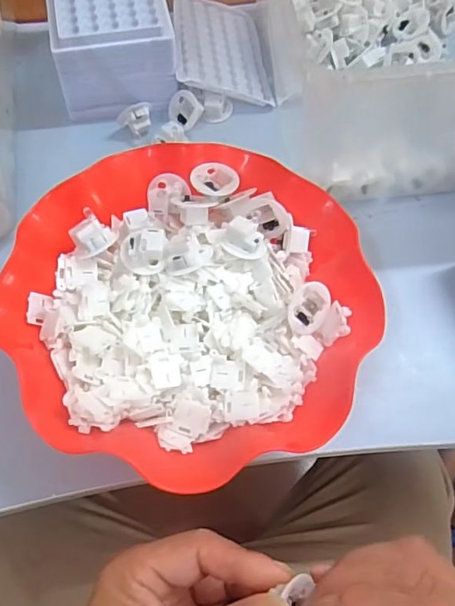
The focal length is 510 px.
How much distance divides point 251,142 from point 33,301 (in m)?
0.243

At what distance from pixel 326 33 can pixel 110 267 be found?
302 millimetres

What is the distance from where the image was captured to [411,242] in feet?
1.346

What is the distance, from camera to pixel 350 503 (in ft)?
1.637

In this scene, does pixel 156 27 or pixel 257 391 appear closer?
pixel 257 391

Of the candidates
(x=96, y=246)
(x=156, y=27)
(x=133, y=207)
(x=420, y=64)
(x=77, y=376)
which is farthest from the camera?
(x=420, y=64)

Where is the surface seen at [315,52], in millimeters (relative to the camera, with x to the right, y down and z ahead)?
(78, -225, 471)

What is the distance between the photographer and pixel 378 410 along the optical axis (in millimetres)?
350

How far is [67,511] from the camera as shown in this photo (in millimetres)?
462

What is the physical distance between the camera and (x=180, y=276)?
0.325 m

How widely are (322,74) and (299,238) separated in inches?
8.36

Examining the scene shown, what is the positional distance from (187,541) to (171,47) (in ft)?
1.211

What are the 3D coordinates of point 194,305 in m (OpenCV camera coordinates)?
(-0.021, 0.002, 0.320)

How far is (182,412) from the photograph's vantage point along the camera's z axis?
298mm

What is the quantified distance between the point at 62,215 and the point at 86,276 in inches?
1.83

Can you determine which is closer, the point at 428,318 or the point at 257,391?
the point at 257,391

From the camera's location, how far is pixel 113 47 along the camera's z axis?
0.410 metres

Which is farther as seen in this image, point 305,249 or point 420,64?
point 420,64

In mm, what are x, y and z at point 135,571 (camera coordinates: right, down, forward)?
(-42, 123, 228)

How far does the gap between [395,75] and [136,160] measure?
0.261m

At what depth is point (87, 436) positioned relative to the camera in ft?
0.905

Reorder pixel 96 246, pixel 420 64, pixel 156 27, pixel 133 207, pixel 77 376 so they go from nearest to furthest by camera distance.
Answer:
pixel 77 376, pixel 96 246, pixel 133 207, pixel 156 27, pixel 420 64

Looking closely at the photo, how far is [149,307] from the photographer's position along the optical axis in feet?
1.047
